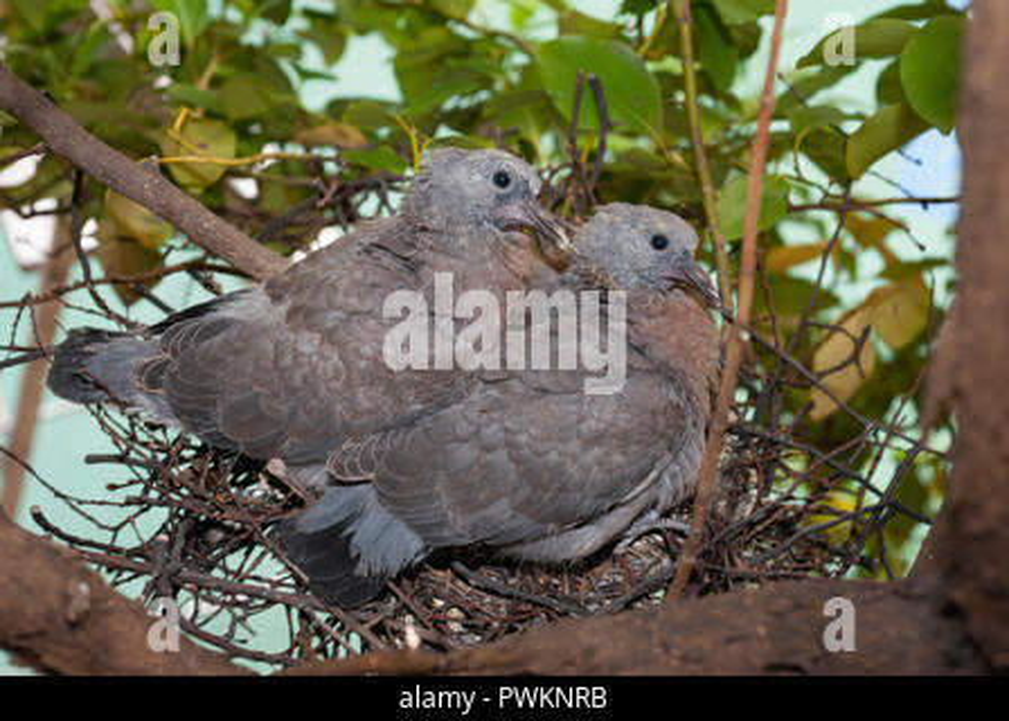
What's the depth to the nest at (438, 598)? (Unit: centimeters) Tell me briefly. From the viewpoint of this photo, the nest at (438, 598) is 52.6 centimeters away.
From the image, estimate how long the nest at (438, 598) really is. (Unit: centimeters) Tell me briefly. A ruler laid along the nest at (438, 598) would read about 27.3 centimeters.
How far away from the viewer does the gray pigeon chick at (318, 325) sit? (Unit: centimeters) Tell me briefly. The range from the camera to the gray pigeon chick at (318, 325) is 52.2 centimeters.
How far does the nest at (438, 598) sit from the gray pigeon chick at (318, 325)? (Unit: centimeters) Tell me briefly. The gray pigeon chick at (318, 325) and the nest at (438, 598) are 10.0 centimeters apart.
